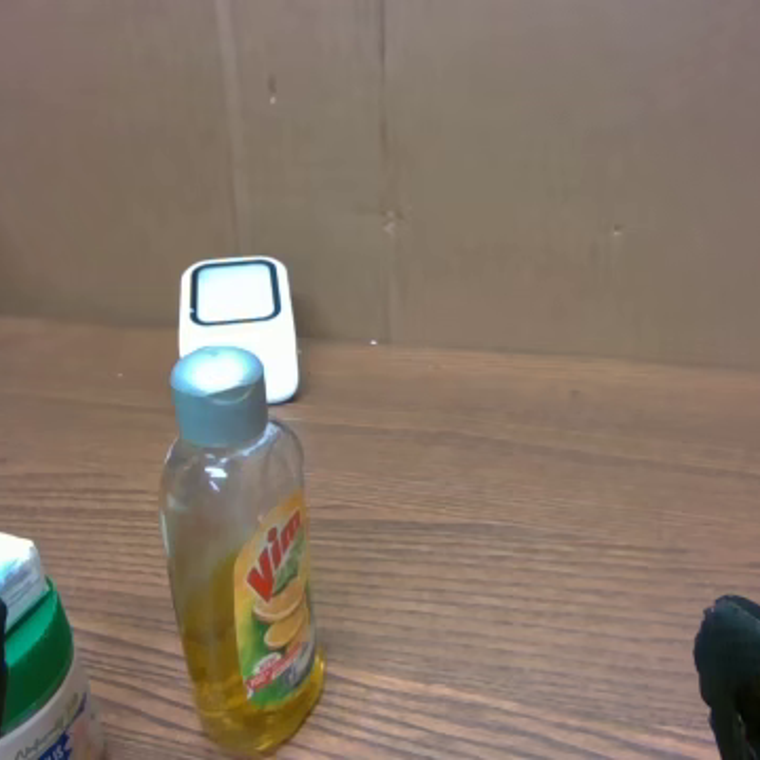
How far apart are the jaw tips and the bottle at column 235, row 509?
148 millimeters
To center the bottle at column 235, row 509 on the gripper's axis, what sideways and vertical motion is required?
left by 47 millimeters, then down by 68 millimeters
